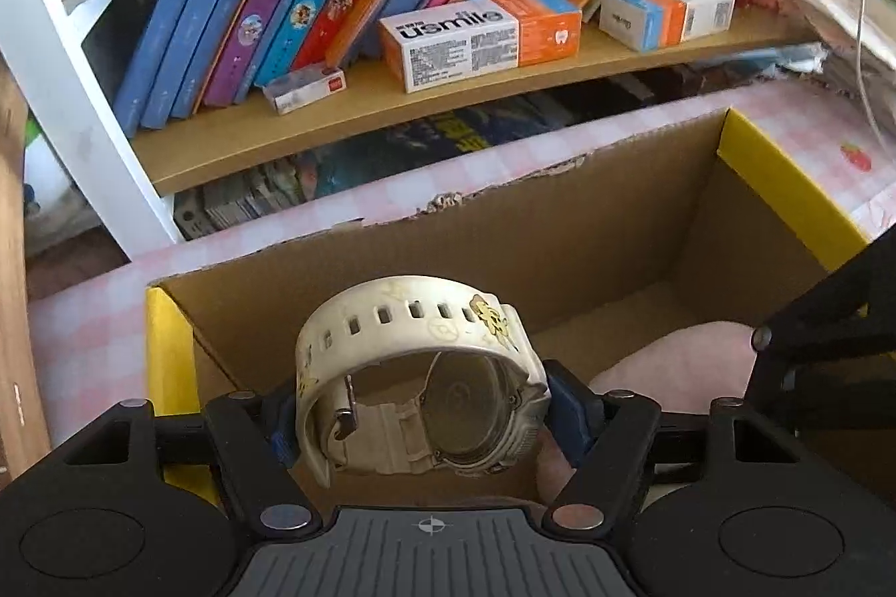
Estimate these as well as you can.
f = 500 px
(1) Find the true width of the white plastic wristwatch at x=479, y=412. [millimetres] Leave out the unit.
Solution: 57
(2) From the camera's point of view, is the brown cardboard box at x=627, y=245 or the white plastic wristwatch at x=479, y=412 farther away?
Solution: brown cardboard box
